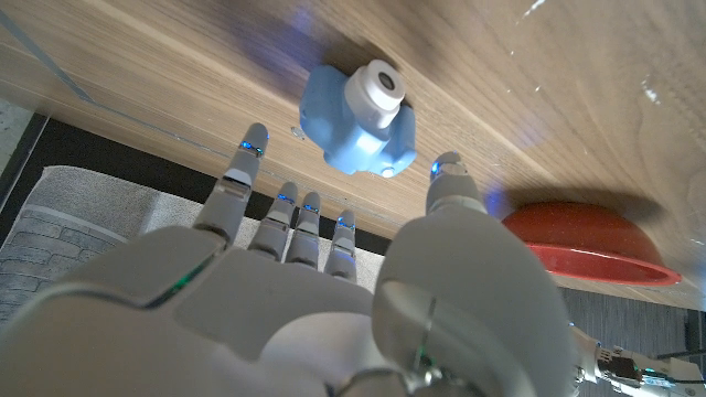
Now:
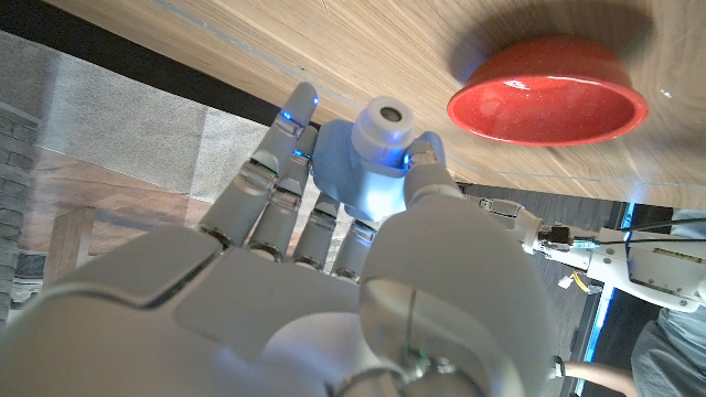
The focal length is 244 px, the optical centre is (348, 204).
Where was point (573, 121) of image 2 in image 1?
[607, 261]
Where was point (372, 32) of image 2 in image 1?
[409, 187]
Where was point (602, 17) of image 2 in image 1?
[610, 197]
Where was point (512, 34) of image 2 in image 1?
[531, 198]
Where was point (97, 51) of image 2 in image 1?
[185, 185]
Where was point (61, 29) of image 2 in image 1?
[164, 172]
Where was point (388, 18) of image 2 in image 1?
[423, 182]
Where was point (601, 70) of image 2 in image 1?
[621, 245]
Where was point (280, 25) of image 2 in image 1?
[333, 178]
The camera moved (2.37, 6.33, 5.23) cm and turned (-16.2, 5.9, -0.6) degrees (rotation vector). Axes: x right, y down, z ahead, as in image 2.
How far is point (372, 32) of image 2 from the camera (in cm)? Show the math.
Same point in image 1: (409, 187)
Lens distortion: small, but non-square pixels can throw off triangulation
Depth by eye: about 27.7 cm
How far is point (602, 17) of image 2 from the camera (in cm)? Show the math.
Same point in image 1: (610, 197)
Lens distortion: small, but non-square pixels can throw off triangulation
Depth by eye: about 18.8 cm
